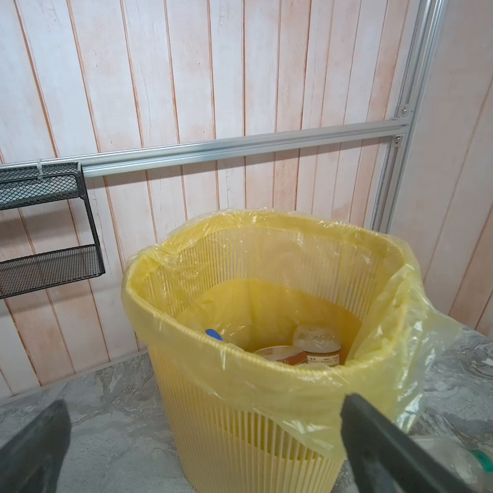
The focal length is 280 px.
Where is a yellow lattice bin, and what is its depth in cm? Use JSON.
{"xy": [250, 274], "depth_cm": 42.5}
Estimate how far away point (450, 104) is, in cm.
57.9
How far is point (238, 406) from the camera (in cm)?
18.7
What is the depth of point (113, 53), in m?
0.418
